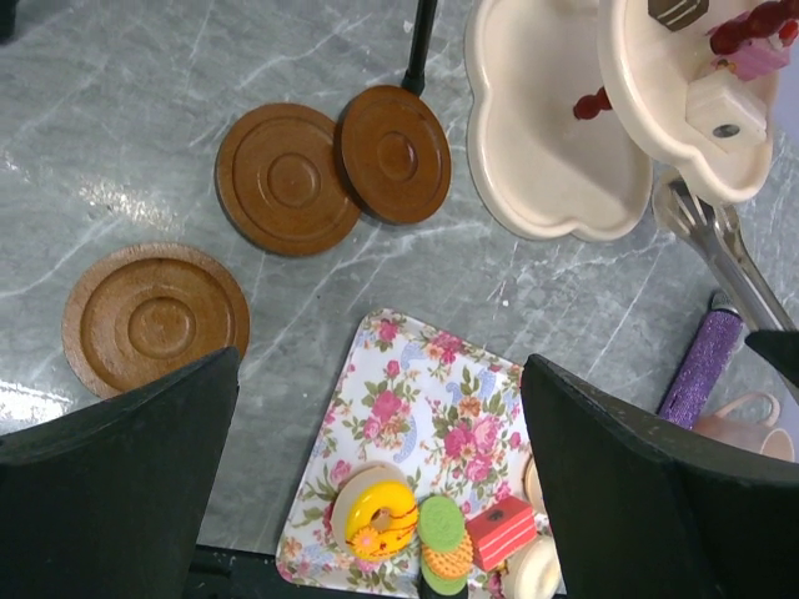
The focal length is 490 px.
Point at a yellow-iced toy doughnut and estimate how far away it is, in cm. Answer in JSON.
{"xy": [376, 512], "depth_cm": 38.3}
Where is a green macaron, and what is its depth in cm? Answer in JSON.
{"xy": [442, 523], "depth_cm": 40.5}
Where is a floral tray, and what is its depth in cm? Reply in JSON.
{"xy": [426, 404], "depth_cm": 41.9}
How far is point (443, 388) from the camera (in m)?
0.43
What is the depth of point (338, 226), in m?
0.37
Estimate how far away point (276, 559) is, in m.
0.35
